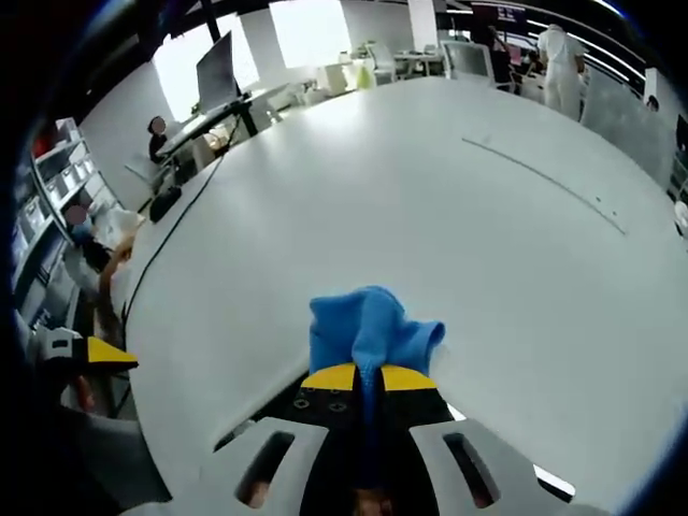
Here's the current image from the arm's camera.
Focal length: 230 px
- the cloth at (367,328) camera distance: 5 inches
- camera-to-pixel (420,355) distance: 4 inches
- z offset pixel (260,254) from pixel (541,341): 4 inches
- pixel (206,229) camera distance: 10 inches
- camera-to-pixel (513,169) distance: 9 inches
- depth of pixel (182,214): 12 inches
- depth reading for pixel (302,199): 10 inches
